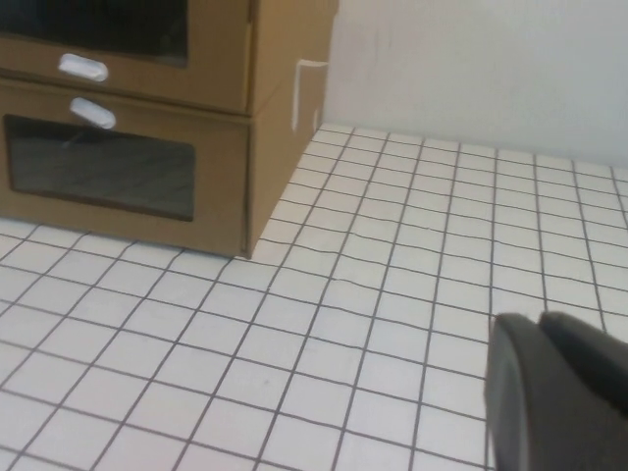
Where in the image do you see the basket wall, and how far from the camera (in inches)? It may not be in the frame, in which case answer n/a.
n/a
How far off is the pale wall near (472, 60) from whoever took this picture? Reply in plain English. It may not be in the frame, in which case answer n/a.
Close to 29.7 in.
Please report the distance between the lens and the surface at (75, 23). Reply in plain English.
18.4 in, roughly.
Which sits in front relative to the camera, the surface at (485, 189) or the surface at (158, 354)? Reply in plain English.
Should be the surface at (158, 354).
